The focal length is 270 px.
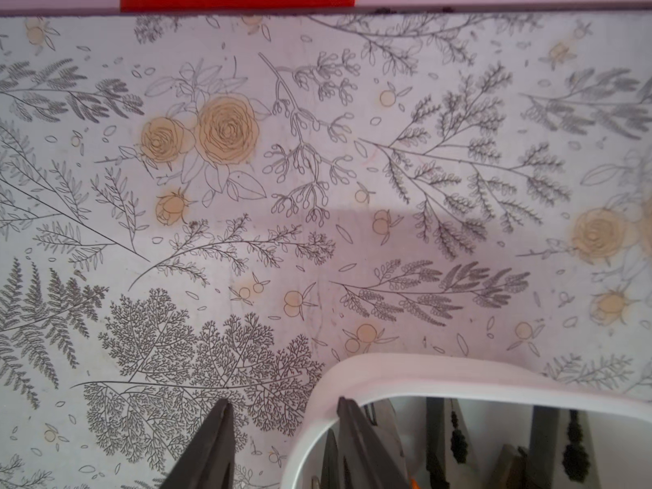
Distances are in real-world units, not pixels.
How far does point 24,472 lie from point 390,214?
0.28 metres

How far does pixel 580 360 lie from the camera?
0.17 meters

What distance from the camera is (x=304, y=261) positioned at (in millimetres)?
165

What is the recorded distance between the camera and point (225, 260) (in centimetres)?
16.2

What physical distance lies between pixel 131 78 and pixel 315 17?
0.12 m

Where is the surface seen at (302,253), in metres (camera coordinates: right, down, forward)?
(-0.015, 0.005, 0.165)

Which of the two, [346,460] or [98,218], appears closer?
[346,460]

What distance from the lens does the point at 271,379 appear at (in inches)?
6.38

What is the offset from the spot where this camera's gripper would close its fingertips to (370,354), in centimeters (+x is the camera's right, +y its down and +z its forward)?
(3.7, 0.8, 7.2)

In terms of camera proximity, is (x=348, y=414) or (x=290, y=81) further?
(x=290, y=81)

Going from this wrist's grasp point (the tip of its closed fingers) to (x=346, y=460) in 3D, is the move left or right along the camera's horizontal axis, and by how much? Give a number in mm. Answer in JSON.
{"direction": "right", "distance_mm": 17}

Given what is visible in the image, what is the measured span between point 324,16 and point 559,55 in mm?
133

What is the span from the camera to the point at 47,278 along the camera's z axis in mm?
154

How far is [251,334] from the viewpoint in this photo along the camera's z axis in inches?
6.37

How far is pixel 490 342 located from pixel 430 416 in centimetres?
5.3

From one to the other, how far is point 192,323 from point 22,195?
0.443ft

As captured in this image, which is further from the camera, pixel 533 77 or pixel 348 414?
pixel 533 77

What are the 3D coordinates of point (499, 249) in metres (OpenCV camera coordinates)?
(0.098, 0.003, 0.170)

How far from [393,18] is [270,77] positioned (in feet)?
0.25

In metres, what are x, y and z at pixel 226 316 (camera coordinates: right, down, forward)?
(-0.062, 0.042, 0.161)

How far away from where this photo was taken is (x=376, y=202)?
16.7 centimetres

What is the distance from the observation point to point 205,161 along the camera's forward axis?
0.528ft

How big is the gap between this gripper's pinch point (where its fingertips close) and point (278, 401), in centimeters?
8.0

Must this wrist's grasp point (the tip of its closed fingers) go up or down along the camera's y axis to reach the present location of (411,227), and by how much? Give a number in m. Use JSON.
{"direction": "up", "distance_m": 0.062}

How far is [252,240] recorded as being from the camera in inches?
6.41
